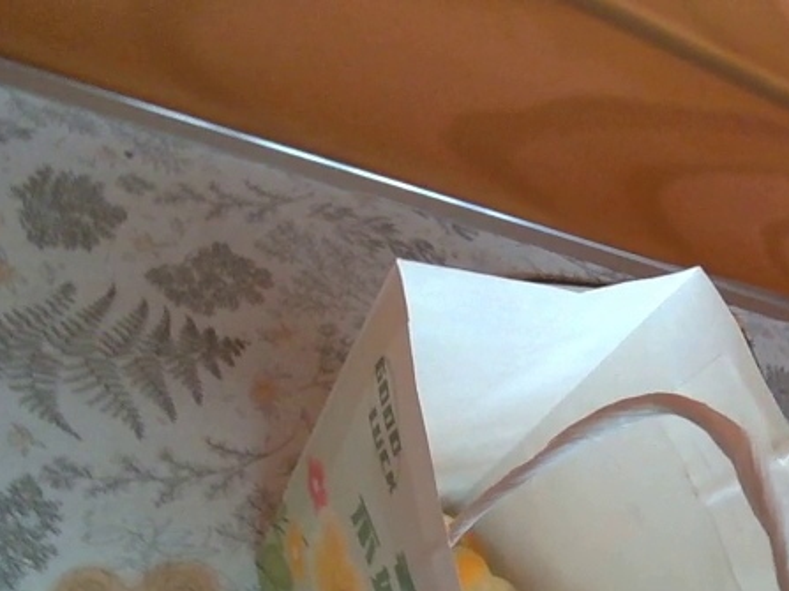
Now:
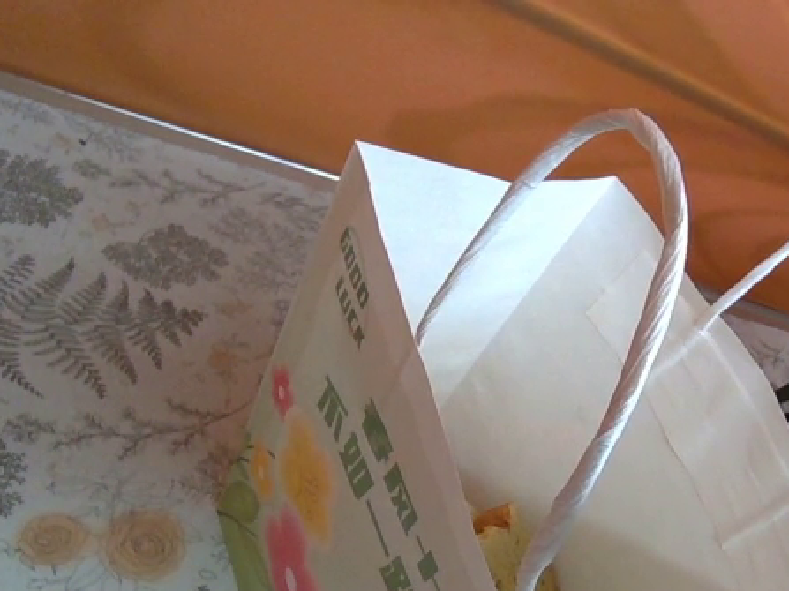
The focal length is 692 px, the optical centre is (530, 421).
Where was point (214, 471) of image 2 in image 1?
[252, 517]
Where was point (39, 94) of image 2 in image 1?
[87, 101]
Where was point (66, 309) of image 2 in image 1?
[106, 341]
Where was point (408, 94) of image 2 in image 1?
[468, 96]
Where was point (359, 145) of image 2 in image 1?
[400, 264]
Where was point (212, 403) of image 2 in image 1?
[252, 441]
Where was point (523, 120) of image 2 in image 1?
[590, 123]
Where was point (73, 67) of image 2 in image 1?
[121, 70]
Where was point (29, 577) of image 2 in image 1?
out of view
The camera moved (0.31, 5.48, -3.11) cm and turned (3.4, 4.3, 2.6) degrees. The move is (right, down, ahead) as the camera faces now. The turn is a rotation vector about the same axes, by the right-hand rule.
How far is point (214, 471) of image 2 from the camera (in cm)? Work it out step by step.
Same point in image 1: (252, 517)
Lens distortion: small
Corrected for the turn = (252, 517) rotated by (-3.4, -4.3, -2.6) degrees = (192, 578)
Parallax in y = 578 - 471 = 107 px
Pixels from centre = 578 - 421 = 157 px
Depth = (focal length * move down - pixels from centre * move ahead) / parallax = (692 * 5.48 - 157 * (-3.11)) / 107 = (3792.16 - (-488.27)) / 107 = 4280.43 / 107 = 40.0 cm
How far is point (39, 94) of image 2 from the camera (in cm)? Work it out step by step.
Same point in image 1: (87, 101)
Lens distortion: small
Corrected for the turn = (87, 101) rotated by (-3.4, -4.3, -2.6) degrees = (9, 156)
Parallax in y = 156 - 94 = 62 px
Pixels from centre = 156 - 421 = -265 px
Depth = (focal length * move down - pixels from centre * move ahead) / parallax = (692 * 5.48 - (-265) * (-3.11)) / 62 = (3792.16 - 824.15) / 62 = 2968.01 / 62 = 47.9 cm
